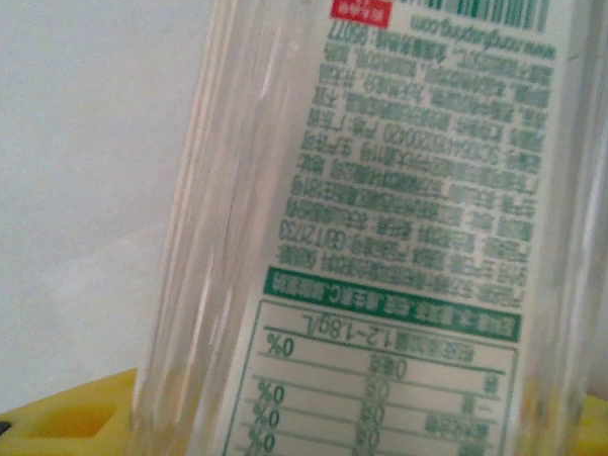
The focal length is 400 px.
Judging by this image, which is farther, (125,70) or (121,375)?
(125,70)

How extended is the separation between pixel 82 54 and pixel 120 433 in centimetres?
11.3

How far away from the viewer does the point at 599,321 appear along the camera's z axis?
13.0 centimetres

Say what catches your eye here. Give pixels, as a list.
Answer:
- clear bottle (384, 240)

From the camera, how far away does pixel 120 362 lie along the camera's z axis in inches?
4.84

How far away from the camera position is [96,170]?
122mm

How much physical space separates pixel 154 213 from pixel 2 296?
53 millimetres

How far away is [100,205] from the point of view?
0.122 m

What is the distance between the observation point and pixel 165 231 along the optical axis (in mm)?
123

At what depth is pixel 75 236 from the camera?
0.400 feet

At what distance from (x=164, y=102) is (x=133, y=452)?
0.098 m

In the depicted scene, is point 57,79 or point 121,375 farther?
point 57,79

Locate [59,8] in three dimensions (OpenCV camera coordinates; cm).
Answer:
(-7.5, -6.8, 12.1)

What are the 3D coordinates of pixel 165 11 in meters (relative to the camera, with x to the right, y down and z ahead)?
(-0.043, -0.068, 0.123)

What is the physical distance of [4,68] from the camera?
0.395 ft

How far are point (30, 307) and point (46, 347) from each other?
13 mm

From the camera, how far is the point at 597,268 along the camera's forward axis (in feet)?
0.397
